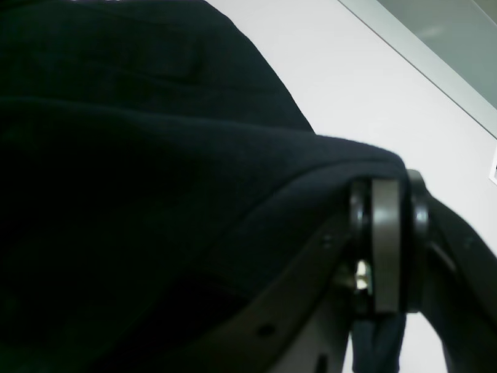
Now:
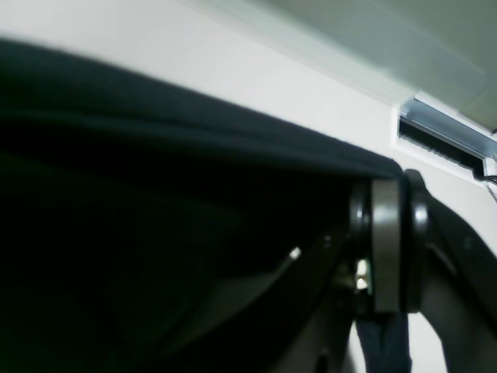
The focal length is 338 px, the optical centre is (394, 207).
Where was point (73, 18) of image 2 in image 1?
[298, 20]
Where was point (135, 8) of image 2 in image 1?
[341, 23]
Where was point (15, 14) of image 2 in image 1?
[261, 6]
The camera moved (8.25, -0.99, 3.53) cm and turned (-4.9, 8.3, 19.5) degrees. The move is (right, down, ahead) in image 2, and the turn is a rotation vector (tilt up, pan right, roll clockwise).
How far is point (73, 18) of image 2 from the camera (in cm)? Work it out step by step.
Match in image 1: (298, 20)
Lens distortion: too large to triangulate
Depth by eye ~ 36.4 cm
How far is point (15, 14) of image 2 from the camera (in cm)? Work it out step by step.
Match in image 1: (261, 6)
Lens distortion: too large to triangulate
Depth by eye ~ 33.5 cm
